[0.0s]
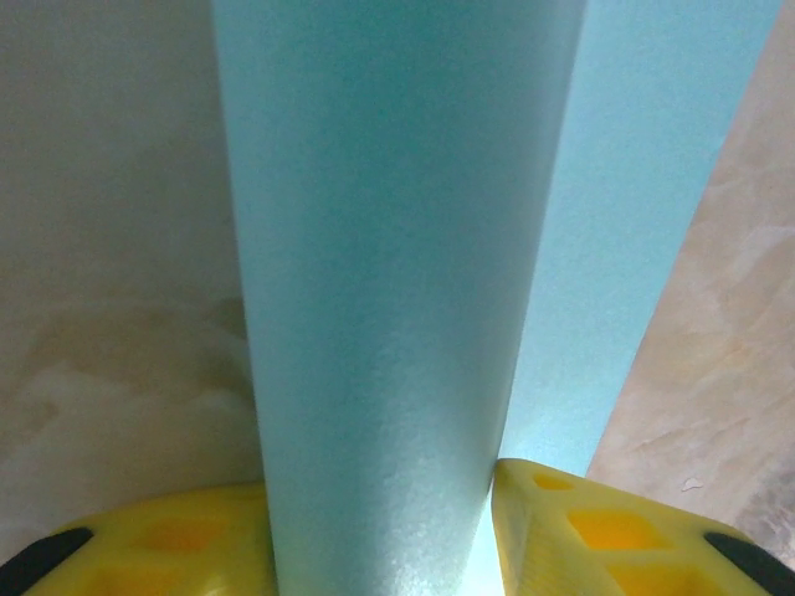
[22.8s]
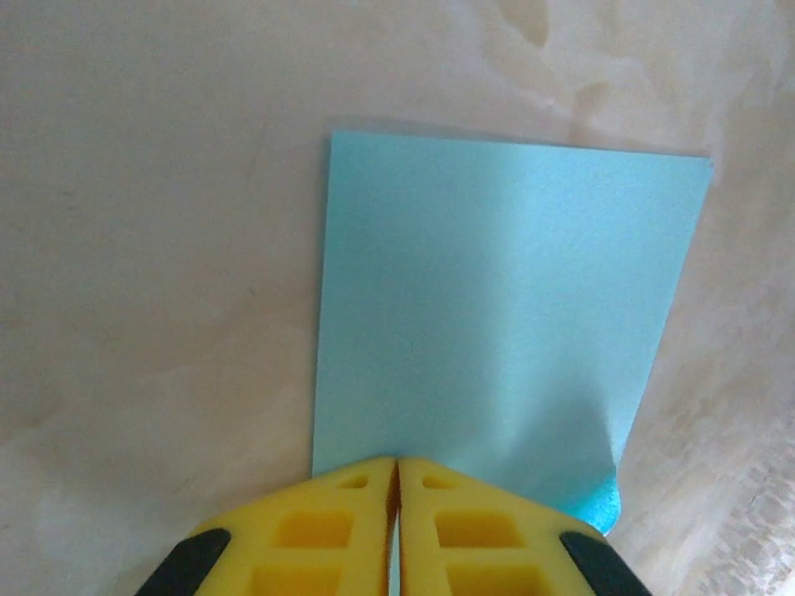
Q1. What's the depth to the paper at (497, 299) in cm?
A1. 9.1 cm from the camera.

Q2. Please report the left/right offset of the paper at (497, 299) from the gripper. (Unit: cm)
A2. 1.9 cm to the right.

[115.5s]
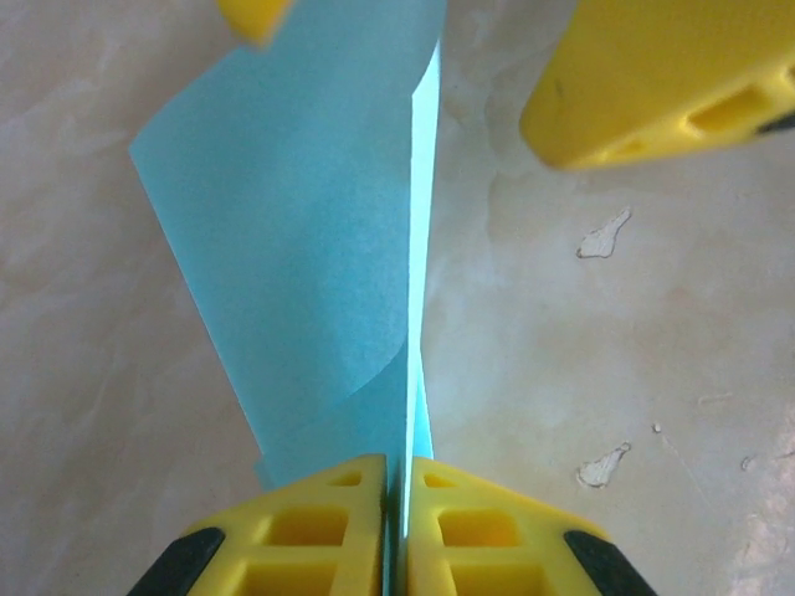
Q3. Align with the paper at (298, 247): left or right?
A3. The answer is left.

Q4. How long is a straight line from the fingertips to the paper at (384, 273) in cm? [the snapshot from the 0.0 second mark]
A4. 5.5 cm, roughly.

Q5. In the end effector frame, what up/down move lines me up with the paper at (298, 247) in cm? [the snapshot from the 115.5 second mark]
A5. A correction of 2.9 cm up.

